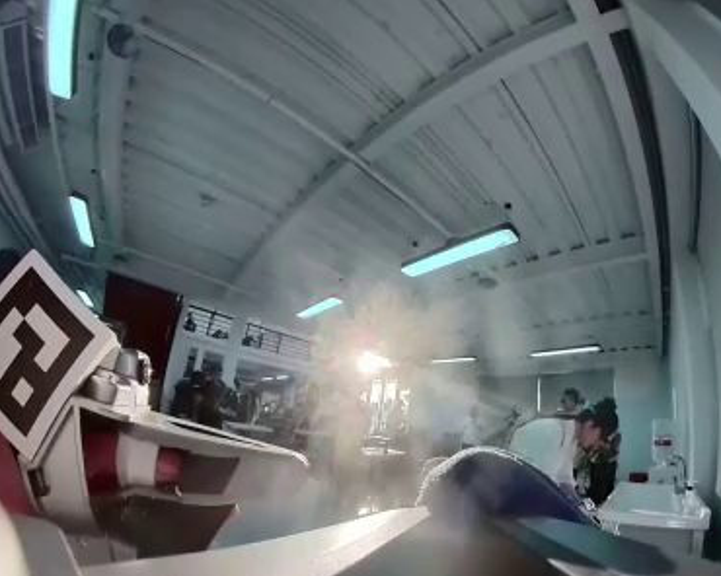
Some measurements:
Operator: Now determine: the spot at pixel (675, 123) or the spot at pixel (636, 166), which is farther from the camera?
Robot: spot at pixel (636, 166)
Operator: Report the depth value at the spot at pixel (589, 242). (Unit: feet)
Robot: 7.1
Operator: Give the depth of the spot at pixel (638, 250) relative to the camera. (Unit: feet)
Robot: 5.9
